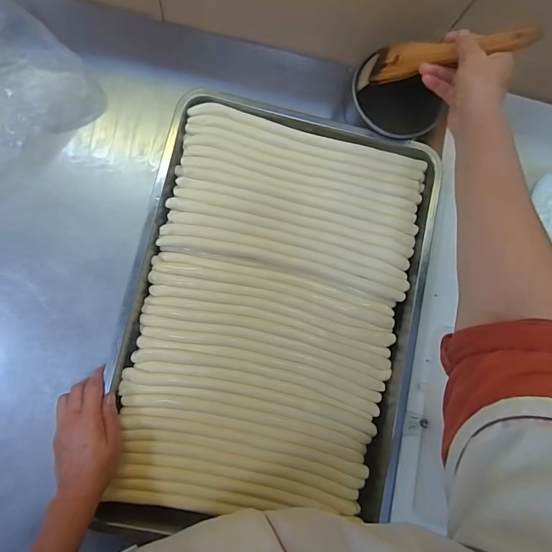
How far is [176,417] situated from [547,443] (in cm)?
40.4

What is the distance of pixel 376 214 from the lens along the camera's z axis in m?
0.55

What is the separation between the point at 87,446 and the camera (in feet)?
1.32

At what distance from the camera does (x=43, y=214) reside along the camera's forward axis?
52.1cm

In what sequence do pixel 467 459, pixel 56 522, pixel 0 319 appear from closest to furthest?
1. pixel 467 459
2. pixel 56 522
3. pixel 0 319

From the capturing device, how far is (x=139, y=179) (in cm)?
53.6

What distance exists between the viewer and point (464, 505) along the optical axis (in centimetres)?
22.8

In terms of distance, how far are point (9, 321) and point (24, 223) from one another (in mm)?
141

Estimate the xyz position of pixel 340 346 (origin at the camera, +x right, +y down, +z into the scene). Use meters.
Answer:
(0.093, 0.103, 0.540)

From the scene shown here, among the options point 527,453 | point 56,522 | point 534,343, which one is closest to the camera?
point 527,453

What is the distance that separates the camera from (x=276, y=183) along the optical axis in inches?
21.03

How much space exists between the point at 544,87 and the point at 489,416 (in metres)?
0.81

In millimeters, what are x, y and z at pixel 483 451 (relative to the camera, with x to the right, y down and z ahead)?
(128, 109, 234)

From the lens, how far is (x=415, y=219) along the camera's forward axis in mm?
551

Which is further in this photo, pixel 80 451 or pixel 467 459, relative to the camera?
pixel 80 451

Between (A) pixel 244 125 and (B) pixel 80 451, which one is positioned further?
(A) pixel 244 125

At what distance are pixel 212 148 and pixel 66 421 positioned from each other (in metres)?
0.40

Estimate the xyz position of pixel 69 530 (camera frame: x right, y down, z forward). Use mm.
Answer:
(-213, 261, 361)

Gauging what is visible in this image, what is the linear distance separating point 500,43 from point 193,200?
0.39 meters

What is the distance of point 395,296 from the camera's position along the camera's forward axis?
0.54 m

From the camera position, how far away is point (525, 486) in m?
0.21

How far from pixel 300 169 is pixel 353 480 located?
17.14 inches

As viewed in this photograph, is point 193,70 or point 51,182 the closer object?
point 51,182
